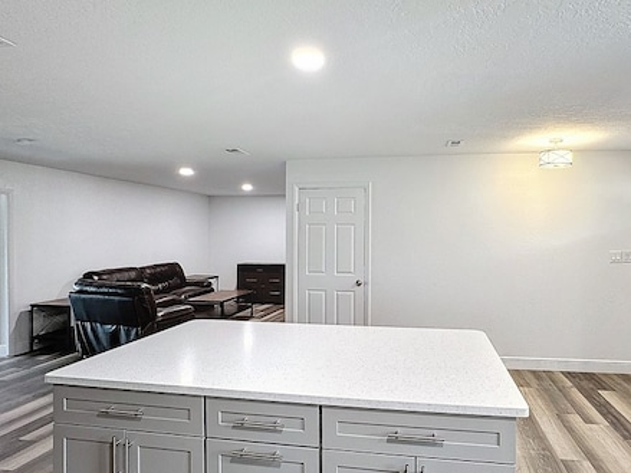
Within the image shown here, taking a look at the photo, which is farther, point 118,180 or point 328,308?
point 118,180

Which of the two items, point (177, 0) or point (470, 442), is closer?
point (470, 442)

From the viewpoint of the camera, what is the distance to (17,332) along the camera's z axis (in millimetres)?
5822

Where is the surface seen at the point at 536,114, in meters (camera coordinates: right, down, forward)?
(1.69, -0.93, 3.09)

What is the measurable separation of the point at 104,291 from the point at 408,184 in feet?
11.5

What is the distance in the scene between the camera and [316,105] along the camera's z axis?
10.2 feet

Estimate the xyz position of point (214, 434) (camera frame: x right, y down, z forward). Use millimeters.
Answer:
(-377, 768, 1714)

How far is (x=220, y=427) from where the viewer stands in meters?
1.71

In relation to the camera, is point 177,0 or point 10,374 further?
point 10,374

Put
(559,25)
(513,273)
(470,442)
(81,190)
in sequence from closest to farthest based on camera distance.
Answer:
(470,442), (559,25), (513,273), (81,190)

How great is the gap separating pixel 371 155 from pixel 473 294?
6.52ft

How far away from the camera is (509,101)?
2819 mm

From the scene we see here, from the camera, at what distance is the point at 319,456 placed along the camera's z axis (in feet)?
5.21

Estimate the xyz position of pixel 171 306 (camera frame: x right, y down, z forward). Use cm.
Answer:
(-189, 95, 608)

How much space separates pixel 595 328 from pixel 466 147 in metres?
2.47

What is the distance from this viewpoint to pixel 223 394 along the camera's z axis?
168 centimetres

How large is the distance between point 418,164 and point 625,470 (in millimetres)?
3448

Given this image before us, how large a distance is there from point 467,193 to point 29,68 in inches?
157

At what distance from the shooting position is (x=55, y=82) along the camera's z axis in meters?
2.78

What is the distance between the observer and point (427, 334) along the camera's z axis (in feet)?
8.01

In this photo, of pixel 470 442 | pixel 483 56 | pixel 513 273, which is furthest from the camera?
pixel 513 273

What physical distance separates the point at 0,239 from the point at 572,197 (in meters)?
6.74

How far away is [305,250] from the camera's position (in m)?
5.29
